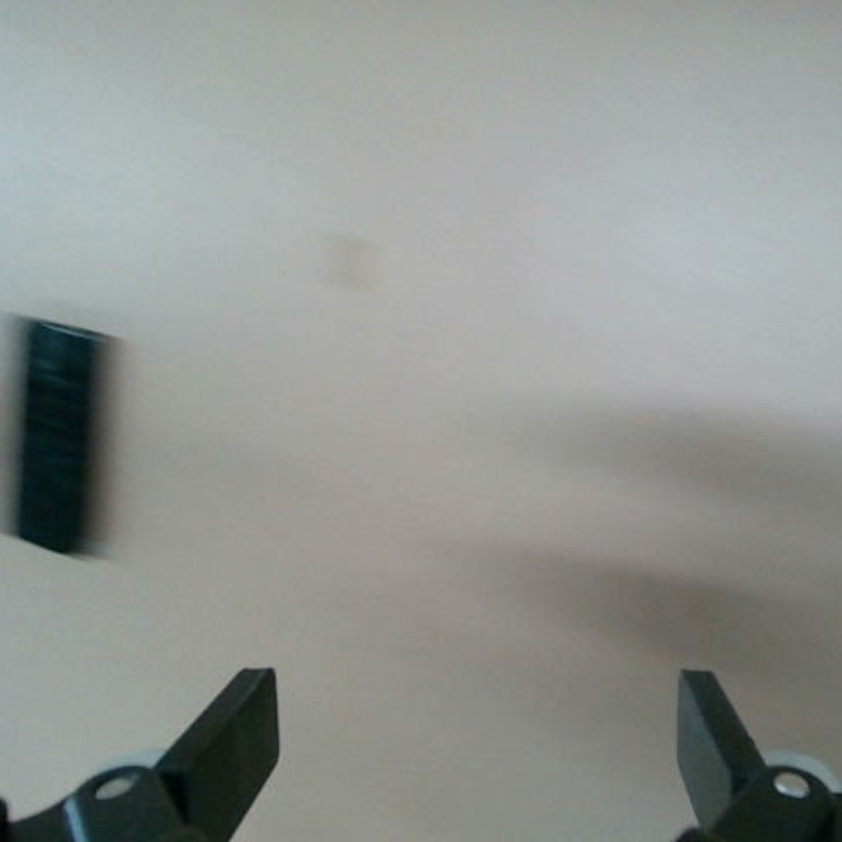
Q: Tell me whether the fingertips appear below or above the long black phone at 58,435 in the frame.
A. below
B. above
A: A
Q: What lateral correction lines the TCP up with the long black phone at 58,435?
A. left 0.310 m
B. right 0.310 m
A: A
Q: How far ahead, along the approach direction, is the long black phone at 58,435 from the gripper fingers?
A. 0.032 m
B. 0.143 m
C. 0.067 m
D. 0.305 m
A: D
